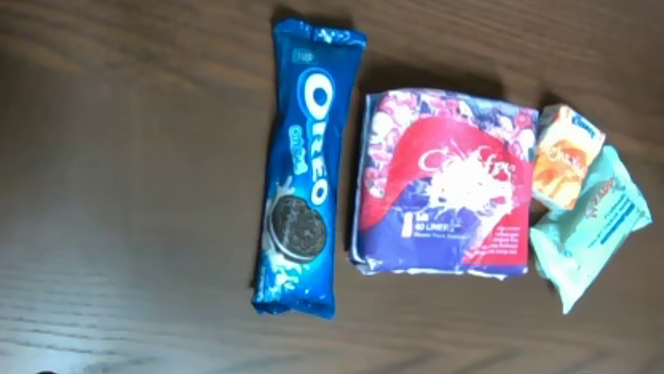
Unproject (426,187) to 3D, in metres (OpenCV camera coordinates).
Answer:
(0.062, 0.001, 0.344)

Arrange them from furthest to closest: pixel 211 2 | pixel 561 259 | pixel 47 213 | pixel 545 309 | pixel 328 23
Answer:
pixel 545 309 > pixel 561 259 > pixel 328 23 > pixel 211 2 > pixel 47 213

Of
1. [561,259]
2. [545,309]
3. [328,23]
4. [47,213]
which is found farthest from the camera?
[545,309]

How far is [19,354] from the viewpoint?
1.020 feet

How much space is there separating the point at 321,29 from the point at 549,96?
0.217 metres

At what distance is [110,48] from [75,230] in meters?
0.117

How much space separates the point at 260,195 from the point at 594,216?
0.886ft

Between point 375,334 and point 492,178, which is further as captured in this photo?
point 375,334

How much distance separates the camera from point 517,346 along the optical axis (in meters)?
0.454

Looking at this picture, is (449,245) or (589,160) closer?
(449,245)

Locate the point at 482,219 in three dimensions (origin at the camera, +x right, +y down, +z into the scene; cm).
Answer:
(10.3, 2.3, 35.7)

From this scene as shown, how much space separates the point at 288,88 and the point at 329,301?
5.85 inches

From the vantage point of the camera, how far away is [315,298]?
0.358 metres

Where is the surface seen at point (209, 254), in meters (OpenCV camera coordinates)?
(-0.084, 0.047, 0.353)

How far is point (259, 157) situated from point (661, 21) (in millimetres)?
397

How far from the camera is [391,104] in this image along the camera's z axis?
1.124 feet

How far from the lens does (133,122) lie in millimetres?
332

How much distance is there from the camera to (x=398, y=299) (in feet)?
1.339

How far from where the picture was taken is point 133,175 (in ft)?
1.093

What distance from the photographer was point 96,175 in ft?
1.066

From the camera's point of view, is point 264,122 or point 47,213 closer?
point 47,213

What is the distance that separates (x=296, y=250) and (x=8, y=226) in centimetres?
17.9

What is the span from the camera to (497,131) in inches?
14.30
